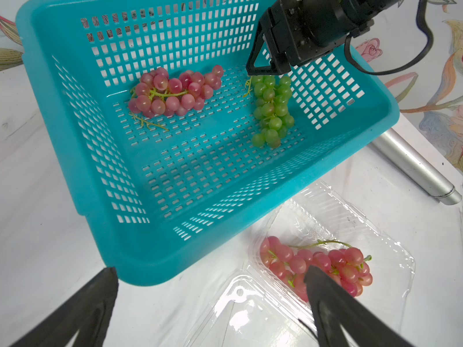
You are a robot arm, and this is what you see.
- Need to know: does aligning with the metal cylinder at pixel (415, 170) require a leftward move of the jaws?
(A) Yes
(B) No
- B
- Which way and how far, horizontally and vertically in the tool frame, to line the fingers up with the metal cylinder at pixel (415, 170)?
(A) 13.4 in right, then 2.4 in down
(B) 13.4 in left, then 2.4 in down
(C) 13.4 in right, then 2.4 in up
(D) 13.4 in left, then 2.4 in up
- A
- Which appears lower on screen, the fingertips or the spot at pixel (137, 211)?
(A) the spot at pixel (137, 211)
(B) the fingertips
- B
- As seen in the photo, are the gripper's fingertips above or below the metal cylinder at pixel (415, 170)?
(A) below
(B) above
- A
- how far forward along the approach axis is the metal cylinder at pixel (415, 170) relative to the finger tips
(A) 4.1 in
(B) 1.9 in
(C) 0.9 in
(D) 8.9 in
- D
